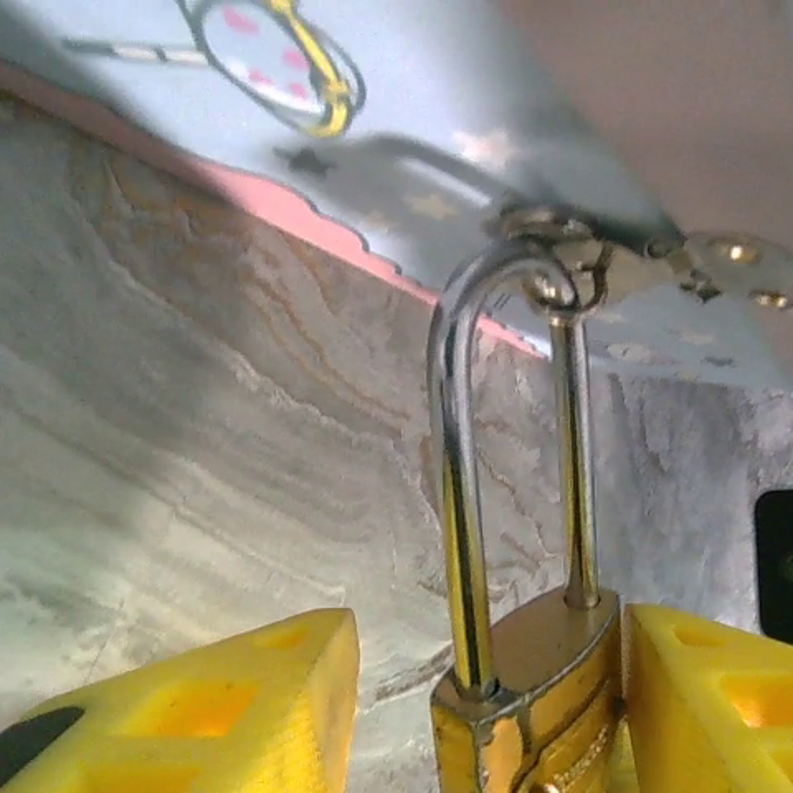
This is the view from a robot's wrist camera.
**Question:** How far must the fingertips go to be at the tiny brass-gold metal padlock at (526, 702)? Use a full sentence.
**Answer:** The straight-line distance between the gripper tips and the tiny brass-gold metal padlock at (526, 702) is 0.9 in.

